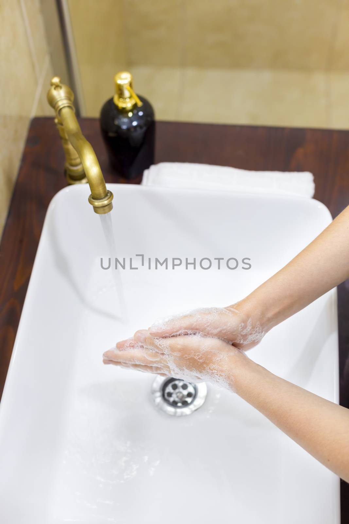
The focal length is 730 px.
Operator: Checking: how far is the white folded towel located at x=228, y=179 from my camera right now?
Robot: Approx. 110.9 centimeters
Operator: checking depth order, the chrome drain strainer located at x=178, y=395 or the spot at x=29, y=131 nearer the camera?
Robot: The chrome drain strainer located at x=178, y=395
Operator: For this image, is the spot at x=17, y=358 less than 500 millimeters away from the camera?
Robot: No
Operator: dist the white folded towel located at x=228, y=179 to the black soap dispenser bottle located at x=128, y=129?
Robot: Approx. 17.2 centimeters
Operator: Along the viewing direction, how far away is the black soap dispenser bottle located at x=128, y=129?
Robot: Approx. 105.2 centimeters
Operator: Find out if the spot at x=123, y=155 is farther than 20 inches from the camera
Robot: Yes
